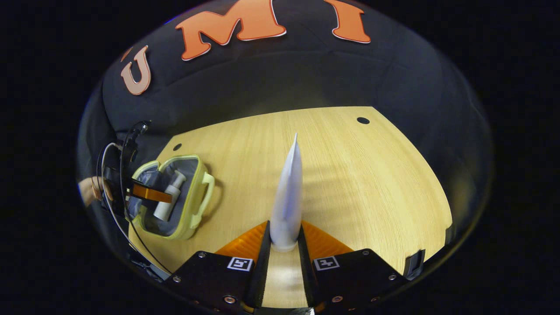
Estimate how far from the lens point <302, 108> is.
1: 26 centimetres
2: 55 centimetres
3: 6 centimetres
4: 13 centimetres
2
Can you tell if point <195, 98> is more than 87 centimetres away from the camera?
1: Yes
2: No
2
how about point <245, 176>, is it farther than 80 centimetres from the camera
1: No
2: Yes
1
